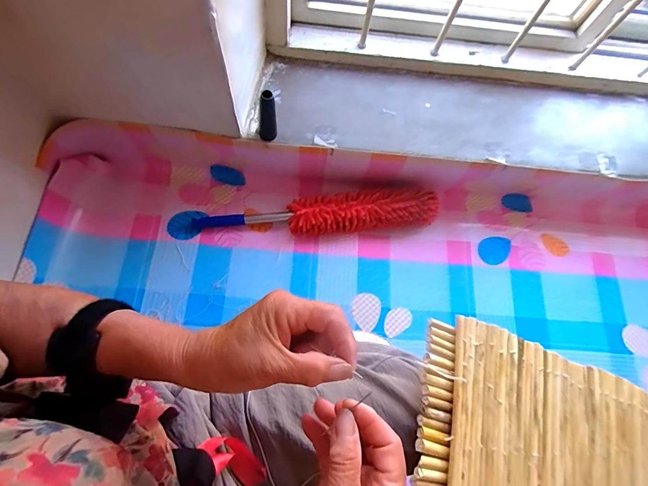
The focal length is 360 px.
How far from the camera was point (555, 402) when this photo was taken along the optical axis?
1.341 feet

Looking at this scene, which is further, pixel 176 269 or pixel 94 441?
pixel 176 269

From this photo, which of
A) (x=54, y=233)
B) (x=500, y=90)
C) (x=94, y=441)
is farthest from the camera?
(x=500, y=90)

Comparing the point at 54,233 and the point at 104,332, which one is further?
the point at 54,233

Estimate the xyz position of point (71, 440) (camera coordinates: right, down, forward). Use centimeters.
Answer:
(-16.2, 12.6, 23.4)

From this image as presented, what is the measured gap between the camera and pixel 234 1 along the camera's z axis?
1.938 feet

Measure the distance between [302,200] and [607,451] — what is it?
0.645 meters

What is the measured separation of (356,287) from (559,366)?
0.438m

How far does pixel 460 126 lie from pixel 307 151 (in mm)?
346

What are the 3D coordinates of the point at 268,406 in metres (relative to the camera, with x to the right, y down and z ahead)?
(-0.057, 0.166, 0.371)

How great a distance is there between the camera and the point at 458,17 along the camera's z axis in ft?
2.337

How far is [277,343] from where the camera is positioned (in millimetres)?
240

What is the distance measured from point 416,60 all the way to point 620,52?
434 mm

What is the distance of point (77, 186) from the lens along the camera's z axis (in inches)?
31.92

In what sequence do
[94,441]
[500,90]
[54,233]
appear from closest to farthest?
[94,441] < [54,233] < [500,90]

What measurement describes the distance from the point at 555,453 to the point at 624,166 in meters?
0.682

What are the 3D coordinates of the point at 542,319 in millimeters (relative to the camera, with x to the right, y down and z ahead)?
(487, 170, 800)

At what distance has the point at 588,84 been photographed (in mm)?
808

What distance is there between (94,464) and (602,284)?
1.005 meters

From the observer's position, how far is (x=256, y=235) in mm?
836

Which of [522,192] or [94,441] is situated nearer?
[94,441]

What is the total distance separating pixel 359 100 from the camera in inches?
30.30

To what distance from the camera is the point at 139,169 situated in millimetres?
862
